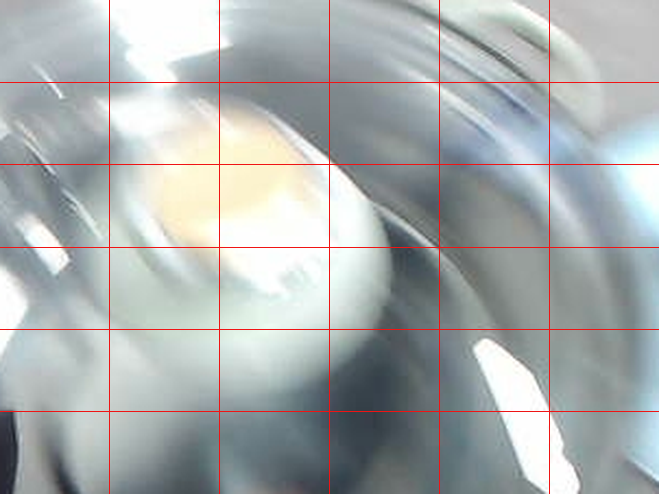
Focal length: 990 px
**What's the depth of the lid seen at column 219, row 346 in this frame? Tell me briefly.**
The lid seen at column 219, row 346 sits about 0.244 metres away.

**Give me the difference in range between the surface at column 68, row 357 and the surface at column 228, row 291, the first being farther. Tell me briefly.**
Roughly 0.089 metres.

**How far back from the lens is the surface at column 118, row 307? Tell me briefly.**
The depth is 0.247 metres.

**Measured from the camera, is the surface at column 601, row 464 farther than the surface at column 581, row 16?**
no

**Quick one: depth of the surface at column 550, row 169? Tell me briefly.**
It's about 0.319 metres away.

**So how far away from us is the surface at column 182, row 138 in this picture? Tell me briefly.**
0.237 metres or so.

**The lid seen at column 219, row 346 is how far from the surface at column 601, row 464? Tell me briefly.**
About 0.111 metres.

